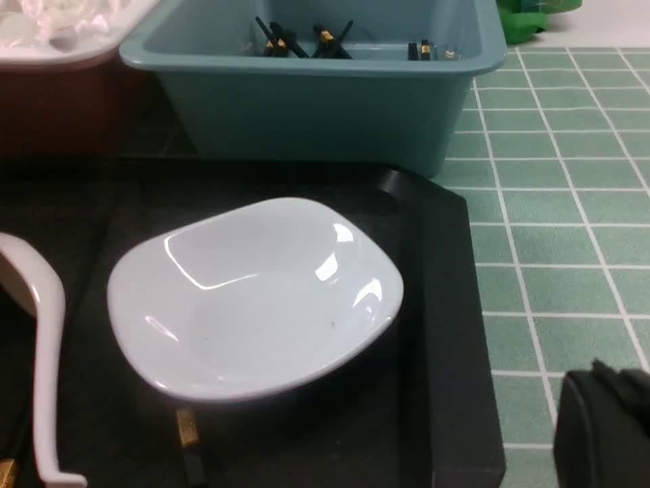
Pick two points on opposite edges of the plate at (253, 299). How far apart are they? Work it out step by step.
Real span ≈ 12.6 cm
Edges: (120, 348), (386, 255)
Span in the image = sqrt((386 - 120)^2 + (348 - 255)^2) = 282 px
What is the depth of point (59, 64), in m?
0.364
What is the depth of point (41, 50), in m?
0.370
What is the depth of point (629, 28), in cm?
63.4
